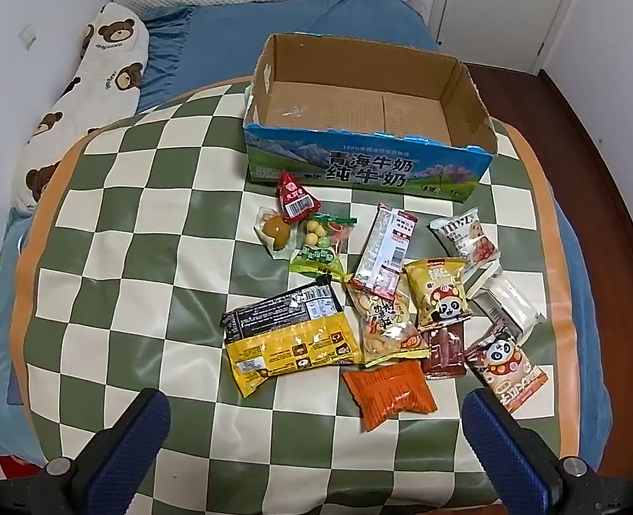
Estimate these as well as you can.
Q: What is the distance between the camera and the surface at (196, 200)? Answer in feet.
A: ~1.4 ft
Q: Is it the case that the surface at (471, 64) lies farther from the camera than the surface at (376, 333)?
A: yes
Q: how far the surface at (543, 121) from the surface at (196, 200)
Answer in feet.
A: ~6.7 ft
Q: How far does the camera sit from the surface at (478, 67)? Answer in feet.
A: ~6.0 ft
